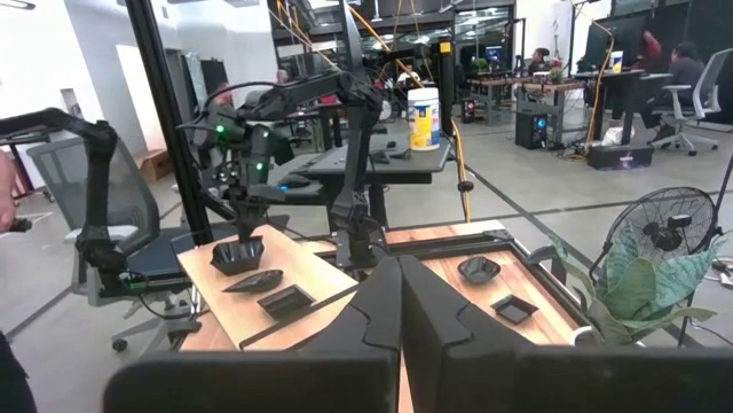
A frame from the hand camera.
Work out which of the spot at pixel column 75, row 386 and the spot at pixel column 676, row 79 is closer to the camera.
The spot at pixel column 75, row 386
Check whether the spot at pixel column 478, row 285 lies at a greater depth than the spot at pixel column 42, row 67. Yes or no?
No
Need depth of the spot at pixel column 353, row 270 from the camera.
~0.89m
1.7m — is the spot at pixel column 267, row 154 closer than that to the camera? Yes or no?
Yes
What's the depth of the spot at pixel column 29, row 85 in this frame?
~3.99m
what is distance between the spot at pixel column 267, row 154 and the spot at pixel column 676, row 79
~4.99m
